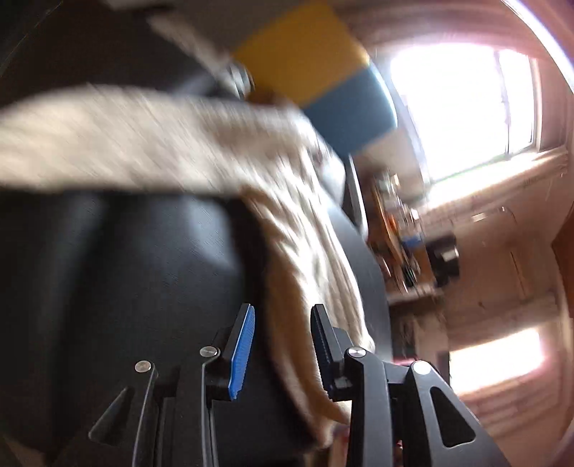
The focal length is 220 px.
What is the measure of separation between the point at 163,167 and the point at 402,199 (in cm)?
171.7

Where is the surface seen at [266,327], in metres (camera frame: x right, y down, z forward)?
(-0.019, 0.093, 0.255)

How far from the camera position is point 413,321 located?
230.5cm

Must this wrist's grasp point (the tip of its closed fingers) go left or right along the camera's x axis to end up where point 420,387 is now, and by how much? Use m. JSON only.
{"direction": "right", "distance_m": 0.046}

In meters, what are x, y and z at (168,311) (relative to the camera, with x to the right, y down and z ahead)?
(-0.105, 0.057, 0.177)

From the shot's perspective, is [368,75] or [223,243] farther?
[368,75]

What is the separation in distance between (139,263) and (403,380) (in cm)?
20.7

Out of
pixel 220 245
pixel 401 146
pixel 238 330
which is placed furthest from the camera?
pixel 401 146

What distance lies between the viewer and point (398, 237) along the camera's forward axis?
1428mm

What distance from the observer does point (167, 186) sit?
0.208m

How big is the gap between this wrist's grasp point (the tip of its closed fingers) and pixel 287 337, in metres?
0.131

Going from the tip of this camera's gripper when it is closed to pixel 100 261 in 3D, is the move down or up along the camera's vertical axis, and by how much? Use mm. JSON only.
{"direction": "up", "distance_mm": 25}

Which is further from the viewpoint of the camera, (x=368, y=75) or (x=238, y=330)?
(x=368, y=75)

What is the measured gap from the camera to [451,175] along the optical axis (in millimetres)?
1338

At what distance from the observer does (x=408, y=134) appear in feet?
3.606

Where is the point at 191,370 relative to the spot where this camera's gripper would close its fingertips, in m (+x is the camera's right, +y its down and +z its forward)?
(-0.031, 0.007, -0.067)

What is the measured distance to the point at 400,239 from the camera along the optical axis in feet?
4.772

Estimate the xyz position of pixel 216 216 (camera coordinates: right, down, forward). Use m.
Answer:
(-0.081, -0.040, 0.258)

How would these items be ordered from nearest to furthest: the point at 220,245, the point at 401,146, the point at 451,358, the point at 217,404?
the point at 217,404 → the point at 220,245 → the point at 401,146 → the point at 451,358

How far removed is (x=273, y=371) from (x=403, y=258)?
1450 mm

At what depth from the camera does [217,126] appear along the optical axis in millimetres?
269

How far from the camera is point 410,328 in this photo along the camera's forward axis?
2280 mm

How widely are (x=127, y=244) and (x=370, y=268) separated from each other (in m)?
0.687

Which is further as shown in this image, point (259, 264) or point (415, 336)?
point (415, 336)

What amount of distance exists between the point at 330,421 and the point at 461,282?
297.5cm

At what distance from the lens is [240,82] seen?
568 mm

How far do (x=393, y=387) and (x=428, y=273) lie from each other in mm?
2290
